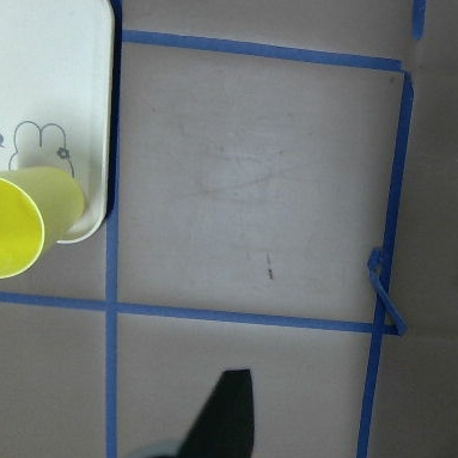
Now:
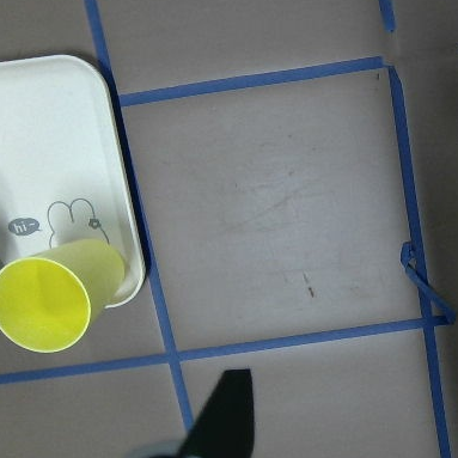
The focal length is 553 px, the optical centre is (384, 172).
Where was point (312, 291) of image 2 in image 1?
[272, 273]
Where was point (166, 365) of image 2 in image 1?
[102, 313]
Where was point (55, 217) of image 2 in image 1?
[22, 136]
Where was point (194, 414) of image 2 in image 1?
[119, 368]
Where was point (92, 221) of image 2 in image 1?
[61, 151]
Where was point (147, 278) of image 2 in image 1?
[105, 221]
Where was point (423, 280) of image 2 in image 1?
[384, 287]
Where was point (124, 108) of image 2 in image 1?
[126, 43]
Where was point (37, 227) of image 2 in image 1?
[0, 143]
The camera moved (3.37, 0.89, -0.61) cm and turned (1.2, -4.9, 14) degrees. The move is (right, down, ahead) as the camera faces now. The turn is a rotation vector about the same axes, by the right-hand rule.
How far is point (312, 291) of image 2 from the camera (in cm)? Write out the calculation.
Same point in image 1: (272, 273)
Lens distortion: small
With the camera's turn undone = (272, 273) rotated by (-1.2, 4.9, -14) degrees = (348, 302)
Shift in x = 348 − 312 = 36 px
Pixels from centre = 348 − 384 = -36 px
Depth = (focal length × move right − pixels from centre × move ahead) / shift = (553 × 3.37 − (-36) × (-0.61)) / 36 = (1863.61 − 21.96) / 36 = 1841.65 / 36 = 51.2 cm
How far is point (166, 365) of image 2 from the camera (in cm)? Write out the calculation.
Same point in image 1: (102, 313)
Lens distortion: small
With the camera's turn undone = (102, 313) rotated by (-1.2, 4.9, -14) degrees = (199, 377)
Shift in x = 199 − 166 = 33 px
Pixels from centre = 199 − 384 = -185 px
Depth = (focal length × move right − pixels from centre × move ahead) / shift = (553 × 3.37 − (-185) × (-0.61)) / 33 = (1863.61 − 112.85) / 33 = 1750.76 / 33 = 53.1 cm
